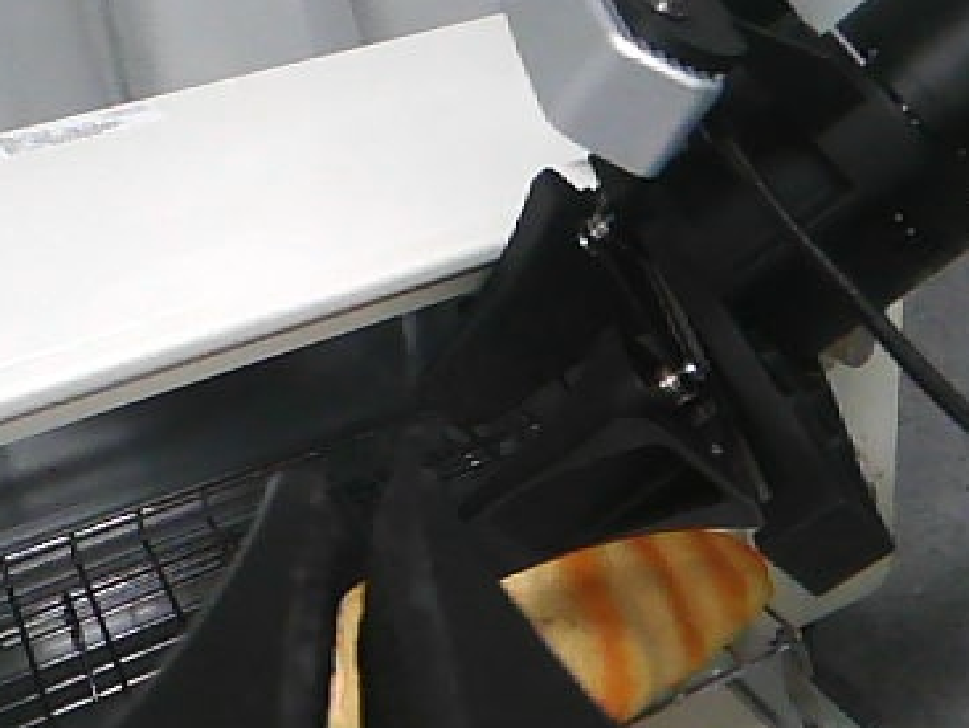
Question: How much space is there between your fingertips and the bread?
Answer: approx 24.3 cm

